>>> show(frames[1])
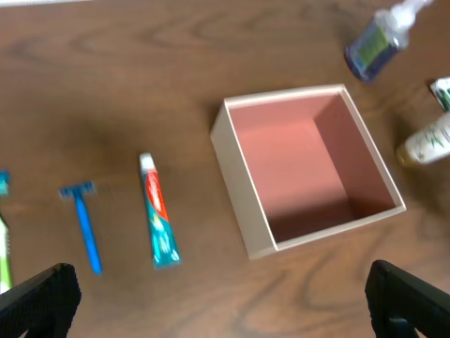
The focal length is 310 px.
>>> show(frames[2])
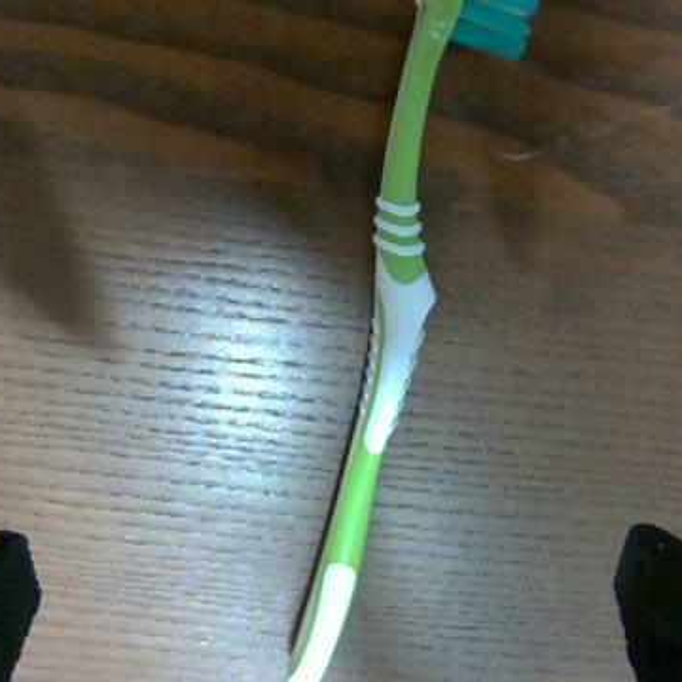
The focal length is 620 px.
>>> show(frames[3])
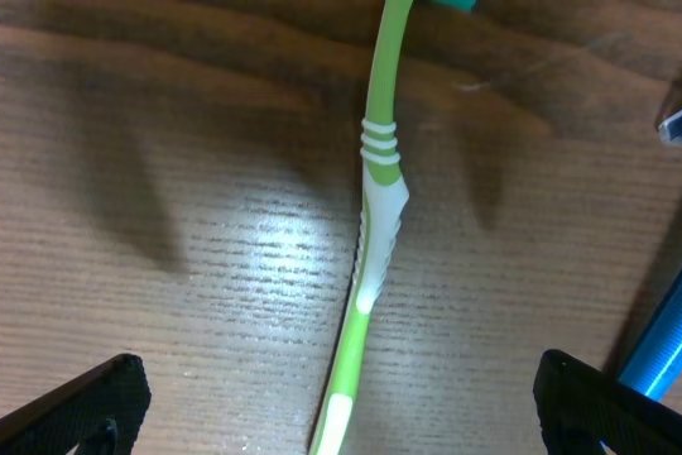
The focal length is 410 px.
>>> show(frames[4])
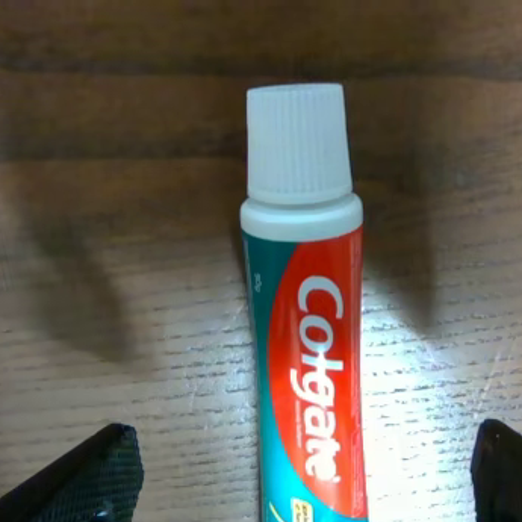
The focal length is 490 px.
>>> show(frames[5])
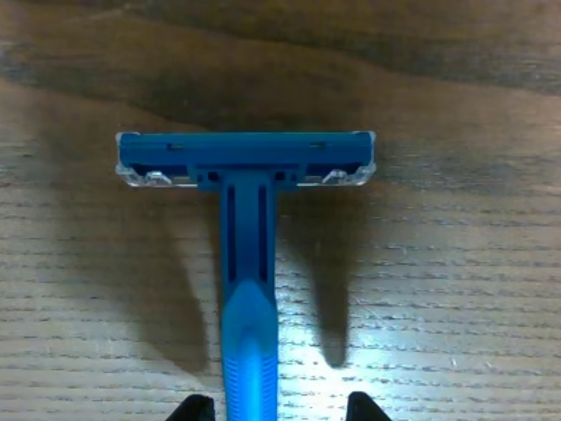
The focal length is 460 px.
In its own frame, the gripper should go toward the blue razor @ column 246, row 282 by 0 centimeters left and 3 centimeters up.
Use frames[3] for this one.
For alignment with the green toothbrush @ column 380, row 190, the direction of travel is right.
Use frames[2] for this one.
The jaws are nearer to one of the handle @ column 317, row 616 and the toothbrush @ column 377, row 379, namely the toothbrush.
